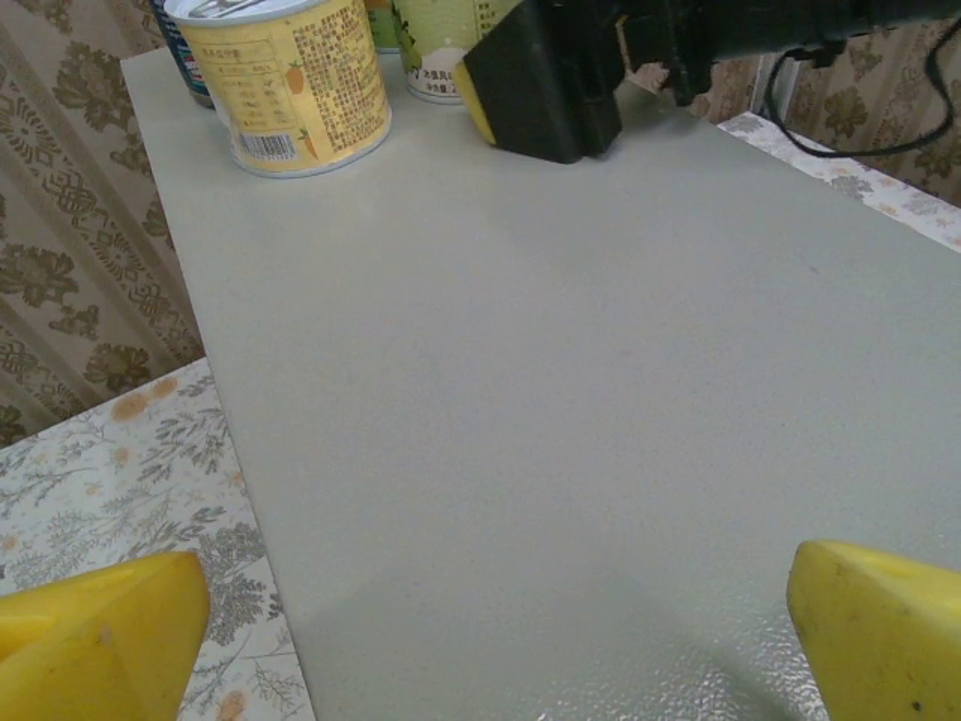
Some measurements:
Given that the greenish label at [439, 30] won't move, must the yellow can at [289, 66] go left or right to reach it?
right
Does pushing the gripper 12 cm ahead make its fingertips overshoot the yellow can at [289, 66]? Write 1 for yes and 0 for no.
0
